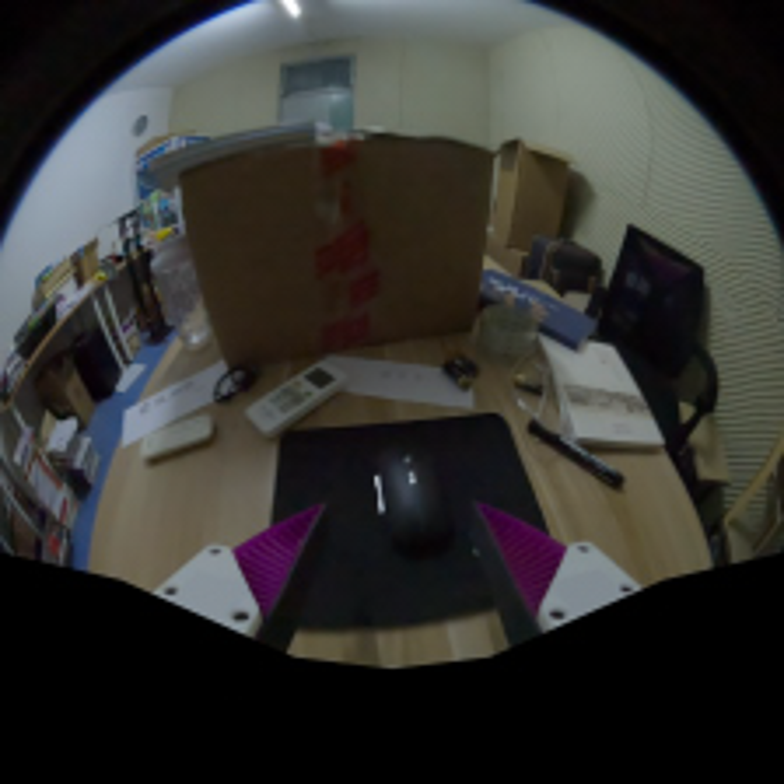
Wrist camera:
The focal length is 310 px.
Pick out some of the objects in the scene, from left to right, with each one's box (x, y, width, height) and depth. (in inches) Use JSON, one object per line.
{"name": "white paper sheet", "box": [122, 360, 106, 88], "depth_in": 15.2}
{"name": "white remote control", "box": [140, 413, 74, 49], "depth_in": 12.5}
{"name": "clear plastic bottle", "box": [150, 234, 60, 116], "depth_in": 14.4}
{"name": "white plastic device", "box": [154, 546, 108, 91], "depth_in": 2.7}
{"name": "cardboard box", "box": [178, 136, 316, 228], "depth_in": 13.1}
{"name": "white remote control", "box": [245, 360, 101, 78], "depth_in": 13.6}
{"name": "black mouse pad", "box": [273, 413, 273, 217], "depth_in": 8.4}
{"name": "white paper sheet", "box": [329, 357, 143, 53], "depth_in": 16.1}
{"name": "black computer mouse", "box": [378, 448, 77, 108], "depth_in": 9.1}
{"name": "cardboard box", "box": [486, 231, 42, 45], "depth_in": 68.0}
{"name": "cardboard box", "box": [494, 140, 76, 112], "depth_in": 55.3}
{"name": "black marker pen", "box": [528, 420, 95, 70], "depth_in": 11.6}
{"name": "white book", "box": [539, 336, 126, 112], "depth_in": 14.1}
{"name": "white plastic device", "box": [539, 542, 101, 88], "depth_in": 2.7}

